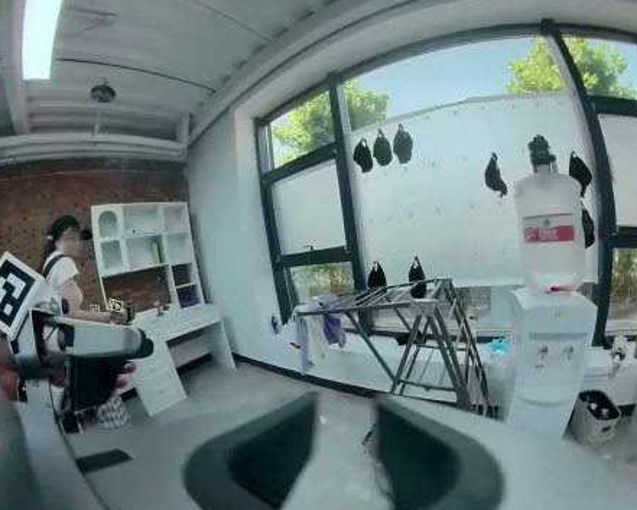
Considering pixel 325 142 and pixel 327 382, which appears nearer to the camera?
pixel 327 382

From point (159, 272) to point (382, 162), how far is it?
248.6 cm

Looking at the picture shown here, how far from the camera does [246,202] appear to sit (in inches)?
80.21

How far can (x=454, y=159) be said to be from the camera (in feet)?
4.047

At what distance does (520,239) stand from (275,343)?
76.52 inches

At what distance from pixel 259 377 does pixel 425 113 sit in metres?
2.607

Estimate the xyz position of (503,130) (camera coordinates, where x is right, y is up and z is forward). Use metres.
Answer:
(1.107, 0.835, 1.023)

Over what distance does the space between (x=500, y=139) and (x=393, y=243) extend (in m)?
1.008

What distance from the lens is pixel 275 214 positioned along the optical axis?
2.177 metres

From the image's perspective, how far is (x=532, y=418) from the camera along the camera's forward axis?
0.494 meters

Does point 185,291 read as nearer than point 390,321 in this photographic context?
No

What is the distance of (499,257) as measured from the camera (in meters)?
1.112

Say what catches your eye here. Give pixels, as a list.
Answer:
- rack (419,325)

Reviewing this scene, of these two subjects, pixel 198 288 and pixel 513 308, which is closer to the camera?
pixel 513 308

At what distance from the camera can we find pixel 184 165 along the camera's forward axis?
2.626 meters

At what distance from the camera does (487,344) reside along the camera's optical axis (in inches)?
42.08

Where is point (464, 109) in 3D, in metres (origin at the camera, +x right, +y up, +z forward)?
(0.909, 1.005, 1.150)

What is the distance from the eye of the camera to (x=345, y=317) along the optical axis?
189.9cm
